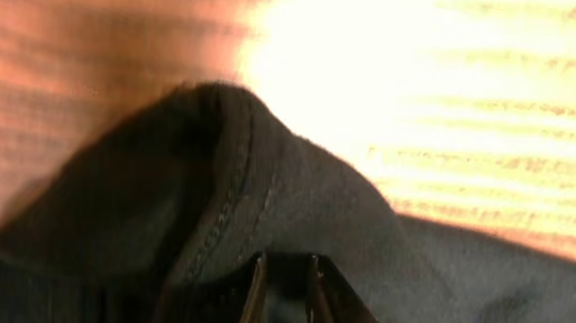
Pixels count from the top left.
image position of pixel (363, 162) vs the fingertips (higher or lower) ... higher
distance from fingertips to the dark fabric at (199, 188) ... 3.0 centimetres
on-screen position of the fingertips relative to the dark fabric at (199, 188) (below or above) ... below
